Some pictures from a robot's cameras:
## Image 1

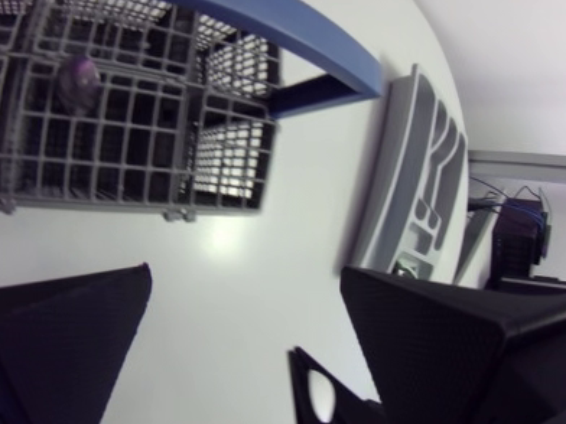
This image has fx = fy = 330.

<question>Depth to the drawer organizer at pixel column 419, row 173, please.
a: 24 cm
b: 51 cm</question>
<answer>b</answer>
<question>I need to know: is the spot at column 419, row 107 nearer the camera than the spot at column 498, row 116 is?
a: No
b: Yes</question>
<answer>b</answer>
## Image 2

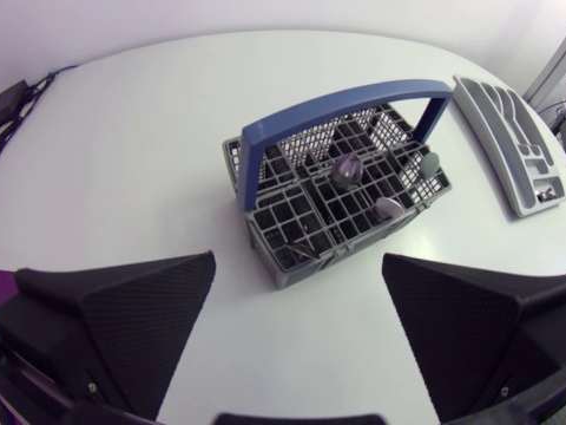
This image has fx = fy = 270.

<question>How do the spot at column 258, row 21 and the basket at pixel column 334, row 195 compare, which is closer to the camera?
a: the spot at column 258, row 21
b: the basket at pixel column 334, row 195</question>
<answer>b</answer>
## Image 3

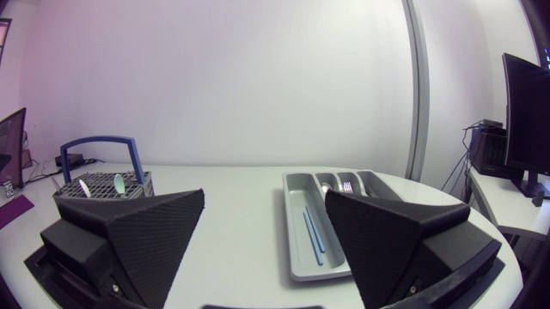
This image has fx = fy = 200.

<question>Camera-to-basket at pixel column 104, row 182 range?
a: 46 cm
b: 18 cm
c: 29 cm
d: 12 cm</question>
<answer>c</answer>
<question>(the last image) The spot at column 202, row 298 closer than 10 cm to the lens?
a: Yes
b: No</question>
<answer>b</answer>
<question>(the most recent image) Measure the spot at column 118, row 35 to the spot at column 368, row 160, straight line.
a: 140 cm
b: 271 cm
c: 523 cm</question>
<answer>a</answer>
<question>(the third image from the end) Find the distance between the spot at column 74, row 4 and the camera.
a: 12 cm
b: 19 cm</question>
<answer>a</answer>
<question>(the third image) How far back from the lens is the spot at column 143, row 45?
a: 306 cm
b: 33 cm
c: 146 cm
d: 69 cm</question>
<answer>d</answer>
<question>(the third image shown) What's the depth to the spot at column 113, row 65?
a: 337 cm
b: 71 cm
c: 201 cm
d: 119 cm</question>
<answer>b</answer>
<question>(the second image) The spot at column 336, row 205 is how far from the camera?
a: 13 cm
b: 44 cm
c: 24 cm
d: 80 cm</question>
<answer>c</answer>
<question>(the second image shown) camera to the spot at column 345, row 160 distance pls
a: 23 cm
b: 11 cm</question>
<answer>a</answer>
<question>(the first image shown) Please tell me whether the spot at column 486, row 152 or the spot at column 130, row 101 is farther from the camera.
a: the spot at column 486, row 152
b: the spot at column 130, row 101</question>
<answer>a</answer>
